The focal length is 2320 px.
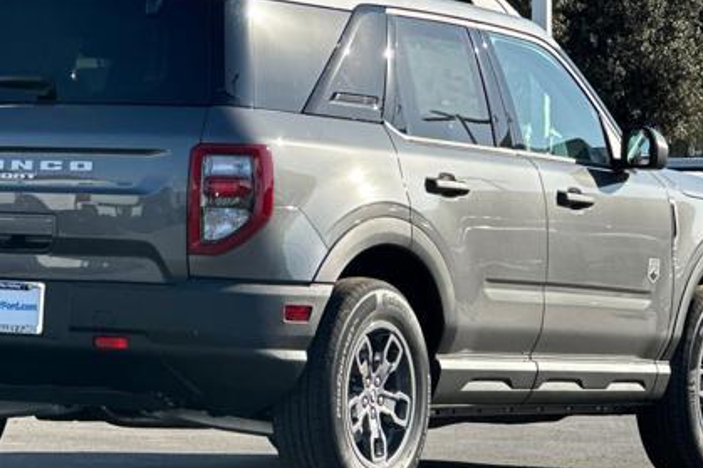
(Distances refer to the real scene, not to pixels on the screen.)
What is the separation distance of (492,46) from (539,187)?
0.62 metres

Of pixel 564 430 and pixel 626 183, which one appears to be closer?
pixel 626 183

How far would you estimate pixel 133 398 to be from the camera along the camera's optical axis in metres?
8.23

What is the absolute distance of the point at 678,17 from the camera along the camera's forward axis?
32659 mm

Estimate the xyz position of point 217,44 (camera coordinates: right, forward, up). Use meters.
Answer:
(-0.48, 8.23, 0.67)

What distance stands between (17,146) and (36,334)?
2.21ft

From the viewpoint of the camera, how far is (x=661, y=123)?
109 ft

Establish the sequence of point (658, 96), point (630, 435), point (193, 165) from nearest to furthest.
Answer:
point (193, 165)
point (630, 435)
point (658, 96)

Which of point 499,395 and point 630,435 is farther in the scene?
point 630,435

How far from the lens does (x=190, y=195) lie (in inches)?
314

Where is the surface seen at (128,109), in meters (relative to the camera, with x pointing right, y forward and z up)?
(-0.79, 8.18, 0.44)

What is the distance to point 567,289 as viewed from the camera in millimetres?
9669

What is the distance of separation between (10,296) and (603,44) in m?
24.8

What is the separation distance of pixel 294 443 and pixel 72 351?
86 cm

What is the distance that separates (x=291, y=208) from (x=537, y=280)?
1.71m

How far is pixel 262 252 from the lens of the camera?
8.00m

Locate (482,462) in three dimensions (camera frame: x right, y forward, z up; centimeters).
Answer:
(62, 1097, -107)

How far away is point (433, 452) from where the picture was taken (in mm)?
11399

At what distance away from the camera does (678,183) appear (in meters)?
10.6

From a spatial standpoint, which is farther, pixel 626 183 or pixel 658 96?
pixel 658 96

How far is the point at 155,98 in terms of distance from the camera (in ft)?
27.0

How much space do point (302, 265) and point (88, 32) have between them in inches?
46.7

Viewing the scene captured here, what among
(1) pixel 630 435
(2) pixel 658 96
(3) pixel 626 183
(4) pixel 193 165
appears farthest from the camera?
(2) pixel 658 96
